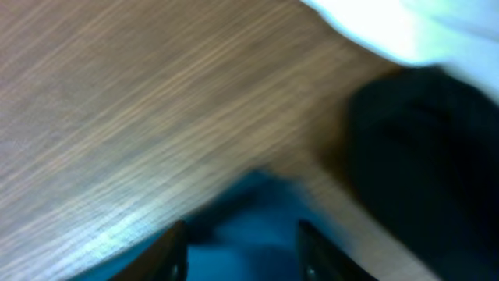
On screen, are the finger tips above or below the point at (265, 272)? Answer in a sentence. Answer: In the photo, the finger tips are above the point at (265, 272).
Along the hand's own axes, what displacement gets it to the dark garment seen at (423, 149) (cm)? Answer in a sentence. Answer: To land the fingertips on the dark garment seen at (423, 149), translate the gripper 6.8cm right, 2.8cm up and 1.4cm forward.
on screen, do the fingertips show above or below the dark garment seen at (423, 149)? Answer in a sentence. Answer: The fingertips appear below the dark garment seen at (423, 149) in the image.
